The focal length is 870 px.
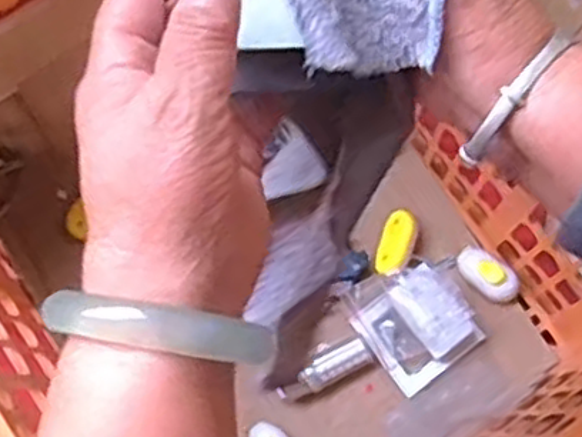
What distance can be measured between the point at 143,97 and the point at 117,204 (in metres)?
0.034

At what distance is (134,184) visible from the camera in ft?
0.871

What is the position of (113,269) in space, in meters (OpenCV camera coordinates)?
(-0.053, 0.015, 0.269)

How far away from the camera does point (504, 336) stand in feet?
2.519

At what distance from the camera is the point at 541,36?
302 mm

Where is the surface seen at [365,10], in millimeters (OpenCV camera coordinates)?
(27, -75, 306)

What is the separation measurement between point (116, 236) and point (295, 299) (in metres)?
0.129

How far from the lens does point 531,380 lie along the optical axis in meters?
0.758

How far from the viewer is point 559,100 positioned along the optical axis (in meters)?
0.296

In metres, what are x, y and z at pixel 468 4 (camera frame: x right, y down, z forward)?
(0.062, -0.074, 0.293)

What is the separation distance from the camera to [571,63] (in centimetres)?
29.6

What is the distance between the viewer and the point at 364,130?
0.356m

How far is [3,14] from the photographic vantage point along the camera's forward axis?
0.613 meters

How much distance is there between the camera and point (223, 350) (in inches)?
10.73
